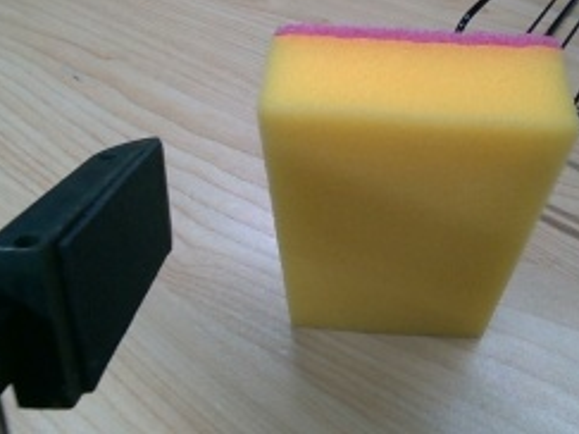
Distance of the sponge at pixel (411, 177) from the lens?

Around 12.3 cm

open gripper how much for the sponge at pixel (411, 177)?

Around 6.7 cm

